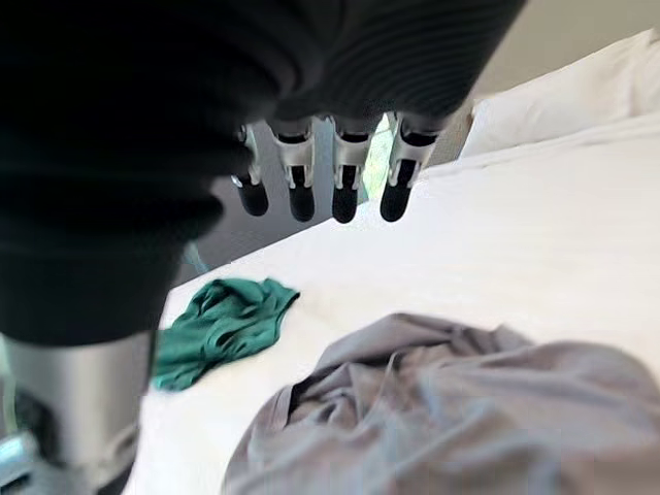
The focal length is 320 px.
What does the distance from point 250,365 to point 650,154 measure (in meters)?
0.806

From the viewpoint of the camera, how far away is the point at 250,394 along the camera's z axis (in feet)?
1.120

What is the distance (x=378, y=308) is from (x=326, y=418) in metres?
0.226

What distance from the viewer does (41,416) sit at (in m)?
0.069

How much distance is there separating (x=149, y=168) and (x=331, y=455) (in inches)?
6.99

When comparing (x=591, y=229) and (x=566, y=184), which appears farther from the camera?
(x=566, y=184)

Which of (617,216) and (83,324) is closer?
(83,324)

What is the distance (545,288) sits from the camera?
13.11 inches

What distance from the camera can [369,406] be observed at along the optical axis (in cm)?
19.9

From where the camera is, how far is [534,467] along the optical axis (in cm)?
13.5

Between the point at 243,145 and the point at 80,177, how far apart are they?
29mm

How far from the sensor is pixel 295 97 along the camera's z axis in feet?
0.267

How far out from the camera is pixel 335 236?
88.6 centimetres

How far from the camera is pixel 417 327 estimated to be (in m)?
0.271

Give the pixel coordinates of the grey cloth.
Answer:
(443, 414)

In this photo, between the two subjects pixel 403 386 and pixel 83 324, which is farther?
pixel 403 386

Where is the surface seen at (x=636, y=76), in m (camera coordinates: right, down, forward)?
(0.929, -0.537, 0.917)

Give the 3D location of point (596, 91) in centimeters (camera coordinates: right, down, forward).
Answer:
(88.0, -53.7, 100.8)
